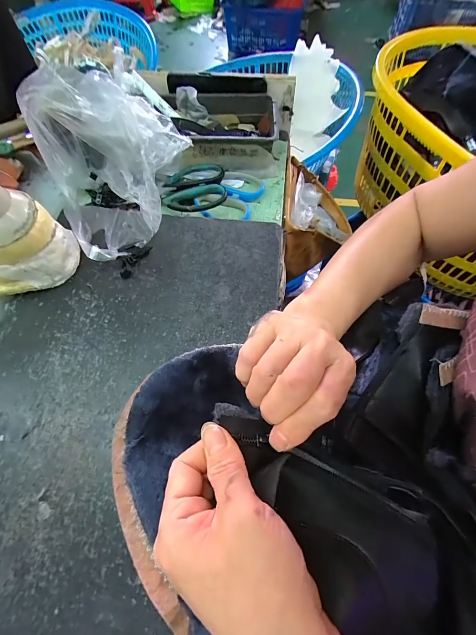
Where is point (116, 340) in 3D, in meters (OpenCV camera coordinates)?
(-0.131, 0.024, 0.317)

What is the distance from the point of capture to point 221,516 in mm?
139

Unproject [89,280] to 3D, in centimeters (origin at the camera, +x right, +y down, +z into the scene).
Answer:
(-17.9, -4.5, 35.6)

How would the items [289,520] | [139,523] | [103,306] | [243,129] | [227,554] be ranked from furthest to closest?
1. [243,129]
2. [103,306]
3. [139,523]
4. [289,520]
5. [227,554]

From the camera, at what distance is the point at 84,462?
26.1cm

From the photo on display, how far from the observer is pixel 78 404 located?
11.25 inches

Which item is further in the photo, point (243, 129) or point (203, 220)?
point (243, 129)

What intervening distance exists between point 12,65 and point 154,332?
0.487 m

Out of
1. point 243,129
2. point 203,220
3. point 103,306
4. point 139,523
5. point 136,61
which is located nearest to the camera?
point 139,523

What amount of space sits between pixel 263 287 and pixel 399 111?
1.550ft

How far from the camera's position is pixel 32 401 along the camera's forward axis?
28.8 centimetres

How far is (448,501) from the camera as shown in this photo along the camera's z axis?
0.696ft

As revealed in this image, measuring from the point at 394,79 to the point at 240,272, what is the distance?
74.2 centimetres

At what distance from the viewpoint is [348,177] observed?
1.300 metres

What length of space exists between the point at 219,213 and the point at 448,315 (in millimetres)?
321

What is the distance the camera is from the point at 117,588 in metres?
0.220

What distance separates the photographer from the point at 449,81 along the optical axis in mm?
585

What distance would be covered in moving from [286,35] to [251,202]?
2.375 meters

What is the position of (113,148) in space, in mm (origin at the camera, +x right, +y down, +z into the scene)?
(-170, -231, 404)

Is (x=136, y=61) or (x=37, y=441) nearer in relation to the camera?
(x=37, y=441)

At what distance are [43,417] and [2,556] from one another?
0.104m

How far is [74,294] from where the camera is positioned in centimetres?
34.6
